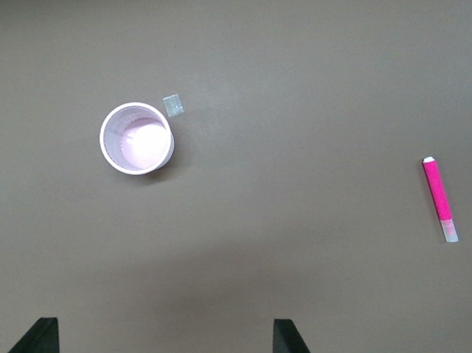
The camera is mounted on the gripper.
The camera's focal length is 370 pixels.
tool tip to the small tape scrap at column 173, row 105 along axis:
395 mm
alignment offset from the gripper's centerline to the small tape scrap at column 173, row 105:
left: 15 mm and up: 154 mm
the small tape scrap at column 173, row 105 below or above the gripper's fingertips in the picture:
above
